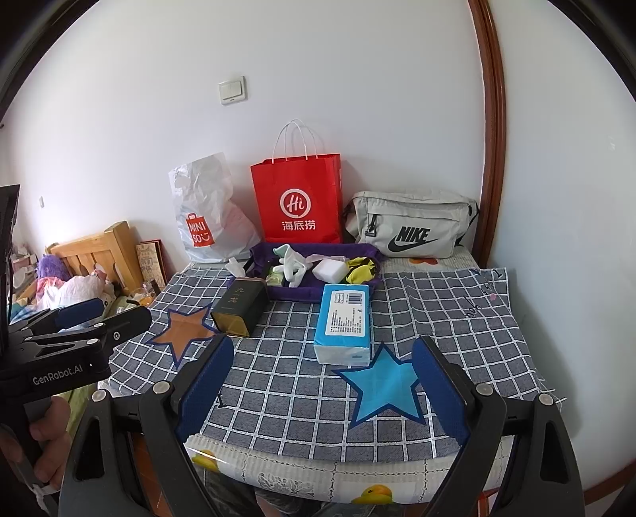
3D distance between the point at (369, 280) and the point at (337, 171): 30.9cm.
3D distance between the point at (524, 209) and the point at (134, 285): 154.9cm.
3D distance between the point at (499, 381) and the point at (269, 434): 38.6cm.
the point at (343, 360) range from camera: 39.1cm.
